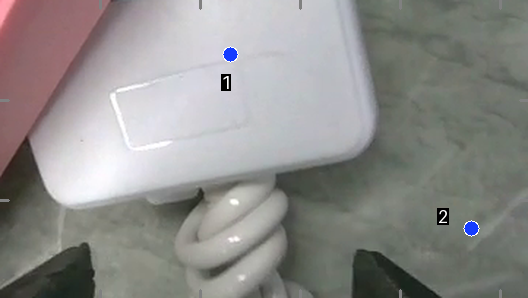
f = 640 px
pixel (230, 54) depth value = 133mm
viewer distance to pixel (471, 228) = 172mm
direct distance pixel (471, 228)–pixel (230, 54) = 85mm
